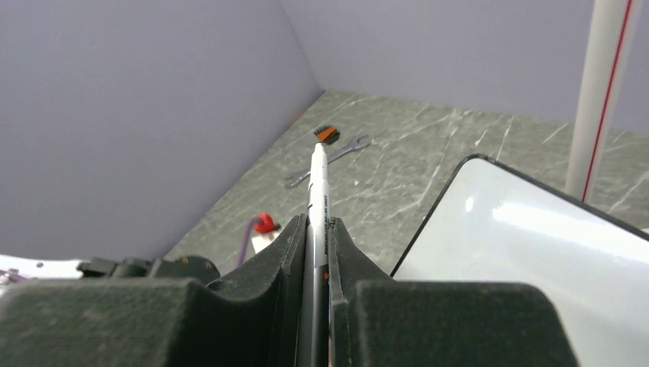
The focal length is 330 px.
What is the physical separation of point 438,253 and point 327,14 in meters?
0.634

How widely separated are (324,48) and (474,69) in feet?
1.345

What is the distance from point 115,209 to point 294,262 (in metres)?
0.777

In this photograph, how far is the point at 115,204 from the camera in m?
0.717

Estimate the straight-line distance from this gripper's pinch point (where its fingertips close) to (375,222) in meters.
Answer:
0.485

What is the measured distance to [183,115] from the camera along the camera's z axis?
0.768 metres

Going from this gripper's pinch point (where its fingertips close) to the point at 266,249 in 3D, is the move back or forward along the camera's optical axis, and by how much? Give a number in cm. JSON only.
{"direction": "back", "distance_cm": 4.7}

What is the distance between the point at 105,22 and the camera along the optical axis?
61.8 cm

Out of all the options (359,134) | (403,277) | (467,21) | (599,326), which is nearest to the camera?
(599,326)

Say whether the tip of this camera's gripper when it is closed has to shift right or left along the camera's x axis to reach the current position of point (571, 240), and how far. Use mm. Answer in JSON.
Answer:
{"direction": "right", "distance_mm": 233}

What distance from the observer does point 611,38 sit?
234mm

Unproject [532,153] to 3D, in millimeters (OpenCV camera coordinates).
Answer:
(361, -51, 589)

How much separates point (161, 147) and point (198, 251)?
0.253 m

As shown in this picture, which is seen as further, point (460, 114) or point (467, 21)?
point (460, 114)

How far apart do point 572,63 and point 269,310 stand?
0.648 meters

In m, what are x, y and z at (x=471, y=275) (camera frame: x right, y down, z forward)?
(0.159, 0.106, 0.373)

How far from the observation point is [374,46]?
2.517 ft

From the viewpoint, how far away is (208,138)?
0.829 m

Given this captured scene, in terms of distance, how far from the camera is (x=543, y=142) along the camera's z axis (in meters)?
0.595

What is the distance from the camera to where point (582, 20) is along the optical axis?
474mm

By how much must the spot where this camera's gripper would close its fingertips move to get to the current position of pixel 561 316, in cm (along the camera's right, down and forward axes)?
(21.8, 10.6, 15.3)

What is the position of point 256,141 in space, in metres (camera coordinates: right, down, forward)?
(-0.209, -0.113, 0.931)

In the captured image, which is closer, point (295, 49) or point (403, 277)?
point (403, 277)

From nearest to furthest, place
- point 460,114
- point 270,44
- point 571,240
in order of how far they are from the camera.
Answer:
point 571,240, point 460,114, point 270,44

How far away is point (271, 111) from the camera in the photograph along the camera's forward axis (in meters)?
0.940

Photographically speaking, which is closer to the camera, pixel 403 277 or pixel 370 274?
pixel 370 274

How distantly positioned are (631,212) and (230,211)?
75.2 centimetres
